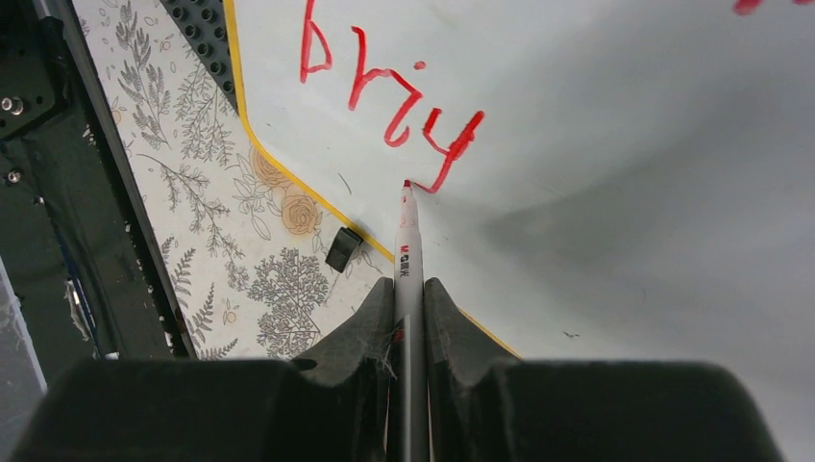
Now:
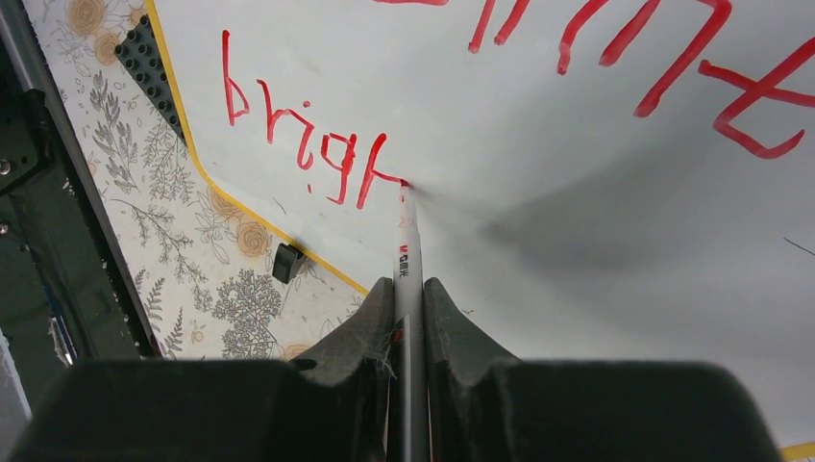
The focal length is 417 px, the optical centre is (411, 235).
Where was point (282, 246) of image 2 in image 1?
[342, 231]
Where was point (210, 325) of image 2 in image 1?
[245, 307]
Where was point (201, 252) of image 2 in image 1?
[238, 224]
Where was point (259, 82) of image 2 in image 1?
[354, 30]
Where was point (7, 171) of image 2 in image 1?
[19, 111]
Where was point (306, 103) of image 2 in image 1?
[419, 64]
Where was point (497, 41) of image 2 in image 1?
out of view
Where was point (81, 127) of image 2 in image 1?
[104, 67]
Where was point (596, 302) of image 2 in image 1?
[781, 358]
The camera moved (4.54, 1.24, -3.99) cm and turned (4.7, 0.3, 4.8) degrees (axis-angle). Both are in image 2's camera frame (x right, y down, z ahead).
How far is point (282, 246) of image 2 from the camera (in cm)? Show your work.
Same point in image 1: (342, 231)
Lens distortion: small
Without the rotation = (342, 231) rotated by (-4.7, -0.3, -4.8) degrees = (341, 271)
Parallax in x = 341 - 282 = 59 px
Pixels from centre = 341 - 411 = -70 px
Depth = (focal length · move right - pixels from centre · move ahead) / parallax = (417 · 4.54 - (-70) · (-3.99)) / 59 = (1893.18 - 279.3) / 59 = 1613.88 / 59 = 27.4 cm
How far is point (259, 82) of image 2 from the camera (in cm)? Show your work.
Same point in image 1: (354, 30)
Lens distortion: small
Without the rotation = (354, 30) rotated by (-4.7, -0.3, -4.8) degrees = (339, 76)
Parallax in x = 339 - 259 = 80 px
Pixels from centre = 339 - 411 = -72 px
Depth = (focal length · move right - pixels from centre · move ahead) / parallax = (417 · 4.54 - (-72) · (-3.99)) / 80 = (1893.18 - 287.28) / 80 = 1605.9 / 80 = 20.1 cm
